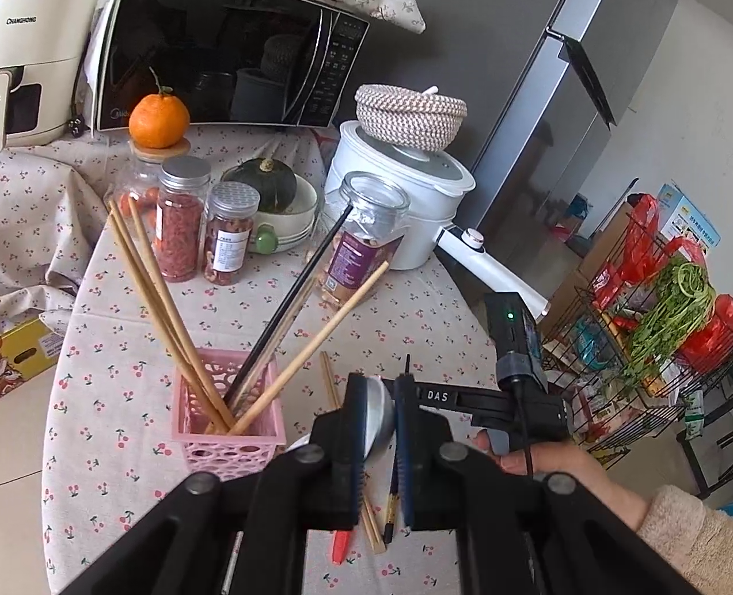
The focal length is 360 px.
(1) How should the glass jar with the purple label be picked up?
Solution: Grip its sides gently but firmly
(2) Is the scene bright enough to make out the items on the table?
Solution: Yes, it's well lit
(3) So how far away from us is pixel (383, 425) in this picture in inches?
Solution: around 4.1 inches
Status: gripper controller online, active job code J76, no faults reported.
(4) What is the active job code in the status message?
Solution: The active job code is J76.
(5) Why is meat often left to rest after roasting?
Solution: So it keeps its juices when cut
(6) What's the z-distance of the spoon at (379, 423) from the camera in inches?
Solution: around 4.1 inches
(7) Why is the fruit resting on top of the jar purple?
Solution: The fruit on top of the jar is orange, not purple.
